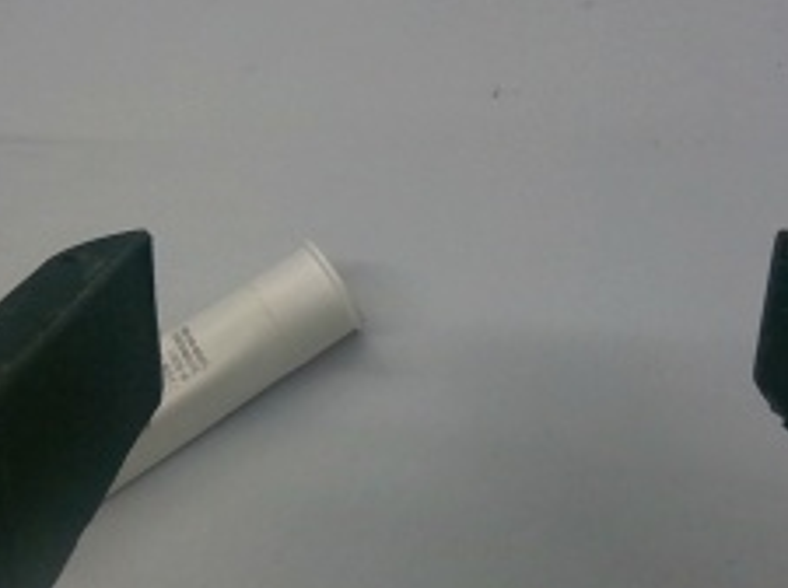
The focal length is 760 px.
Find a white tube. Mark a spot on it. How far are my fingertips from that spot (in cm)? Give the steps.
Where the fingertips would meet: pixel (447, 267), depth ≈ 11.2 cm
White tube: pixel (246, 344), depth ≈ 17.4 cm
Ahead = object depth − fingertip depth = 17.4 − 11.2 = 6.2 cm
Right of the fingertips ≈ -4.1 cm
Down from the fingertips ≈ 2.1 cm
Total distance = √(ahead² + right² + down²) = √(6.2² + (-4.1)² + 2.1²) = 7.7 cm
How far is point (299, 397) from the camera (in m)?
0.186
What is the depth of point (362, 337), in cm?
19.3
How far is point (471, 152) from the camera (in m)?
0.226
